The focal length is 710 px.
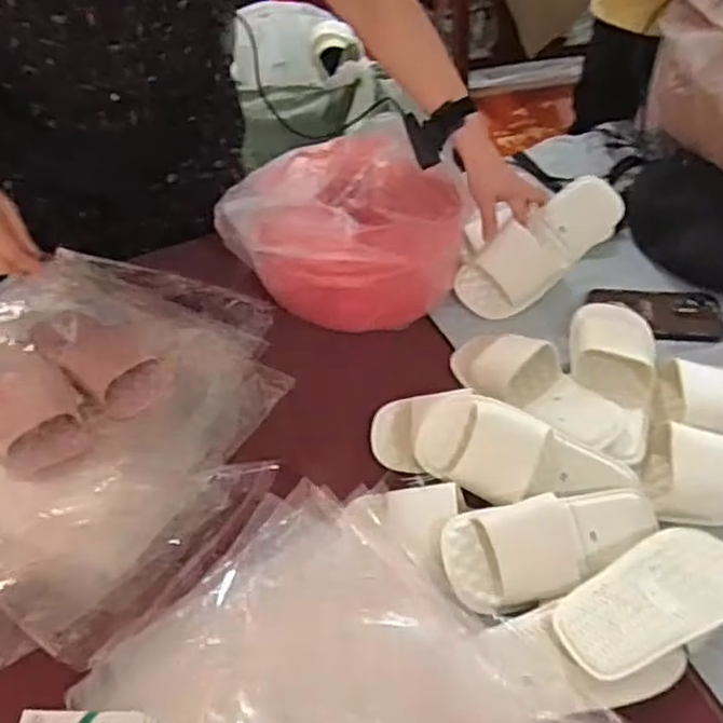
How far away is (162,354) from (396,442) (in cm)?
29.8

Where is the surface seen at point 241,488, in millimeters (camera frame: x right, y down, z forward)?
(-129, 136, 762)

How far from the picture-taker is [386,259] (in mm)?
834

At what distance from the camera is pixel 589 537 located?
694mm

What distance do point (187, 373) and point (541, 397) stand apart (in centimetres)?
40.8

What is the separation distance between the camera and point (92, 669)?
0.650m

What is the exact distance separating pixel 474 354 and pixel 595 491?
21.5cm

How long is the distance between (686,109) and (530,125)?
55.7cm

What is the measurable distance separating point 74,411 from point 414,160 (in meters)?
0.505

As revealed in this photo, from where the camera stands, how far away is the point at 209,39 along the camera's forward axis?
899 millimetres

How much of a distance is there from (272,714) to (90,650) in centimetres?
18.5

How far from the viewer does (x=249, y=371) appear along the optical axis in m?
0.833

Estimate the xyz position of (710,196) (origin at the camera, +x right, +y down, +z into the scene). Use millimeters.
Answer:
(453, -213, 919)

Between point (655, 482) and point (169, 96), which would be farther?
point (169, 96)

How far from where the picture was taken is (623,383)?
80.3cm

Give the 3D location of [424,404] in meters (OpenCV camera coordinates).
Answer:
(0.071, 0.048, 0.794)

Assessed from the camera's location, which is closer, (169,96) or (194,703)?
(194,703)

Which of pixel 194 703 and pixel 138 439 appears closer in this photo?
pixel 194 703

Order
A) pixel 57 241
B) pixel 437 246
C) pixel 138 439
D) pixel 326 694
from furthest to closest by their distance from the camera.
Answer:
1. pixel 57 241
2. pixel 437 246
3. pixel 138 439
4. pixel 326 694

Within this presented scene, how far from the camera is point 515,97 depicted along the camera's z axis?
1.588 metres

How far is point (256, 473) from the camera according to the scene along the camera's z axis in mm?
773

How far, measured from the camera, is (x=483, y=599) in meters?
0.655

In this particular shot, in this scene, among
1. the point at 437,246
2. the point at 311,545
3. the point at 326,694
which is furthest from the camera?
the point at 437,246
